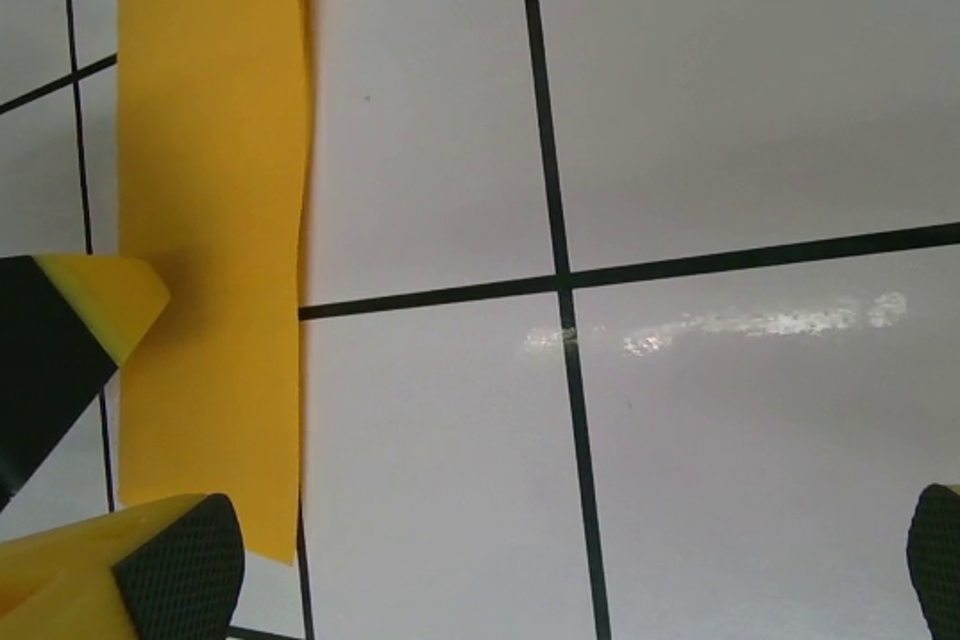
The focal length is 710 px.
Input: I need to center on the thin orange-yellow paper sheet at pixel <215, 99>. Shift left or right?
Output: For the thin orange-yellow paper sheet at pixel <215, 99>, it's left.
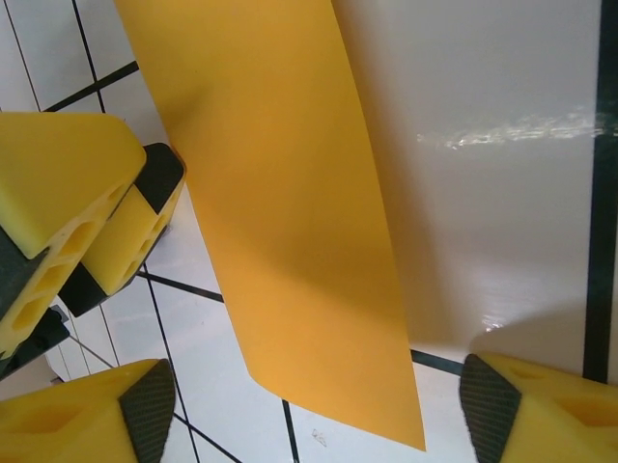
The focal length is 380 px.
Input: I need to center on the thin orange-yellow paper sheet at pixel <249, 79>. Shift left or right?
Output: For the thin orange-yellow paper sheet at pixel <249, 79>, it's left.
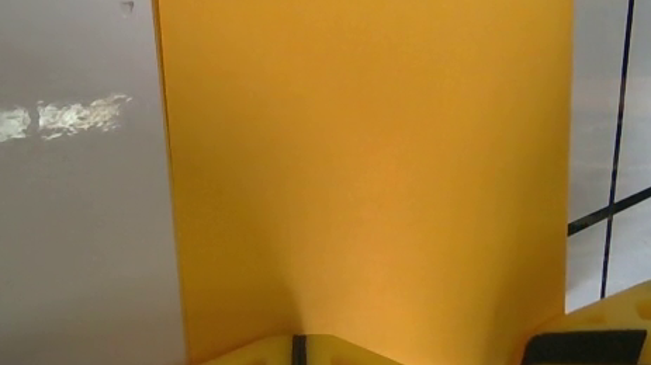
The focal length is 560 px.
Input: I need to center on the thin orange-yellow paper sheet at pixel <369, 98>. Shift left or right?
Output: For the thin orange-yellow paper sheet at pixel <369, 98>, it's right.
